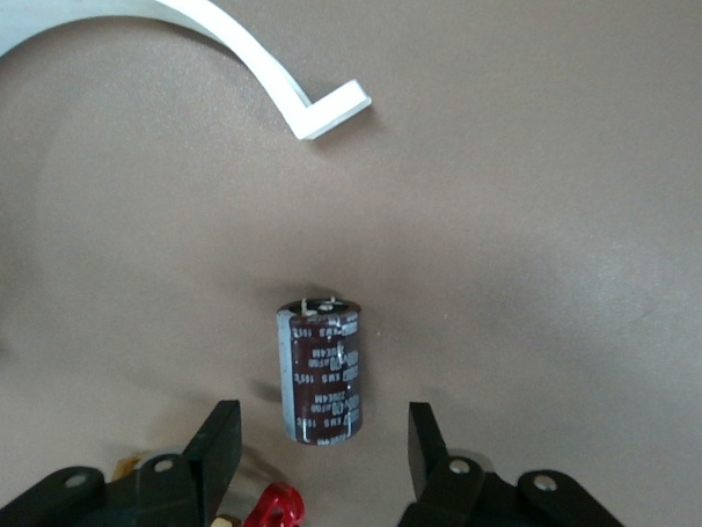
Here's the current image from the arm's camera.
estimated 3D distance, pixel (90, 365) to pixel (452, 459) (millimeters) ... 147
pixel (35, 417) z-depth (millimeters) ... 184
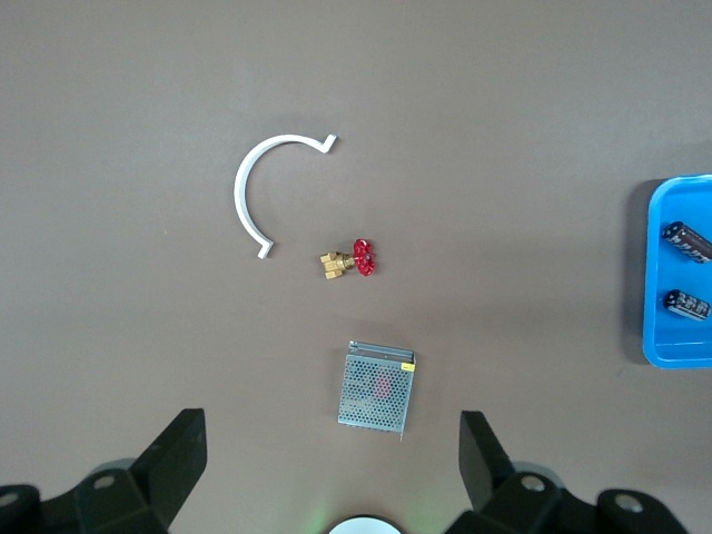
estimated 3D distance, pixel (456, 25) to pixel (560, 257) (millimeters) ... 346
pixel (690, 407) z-depth (millimeters) ... 638
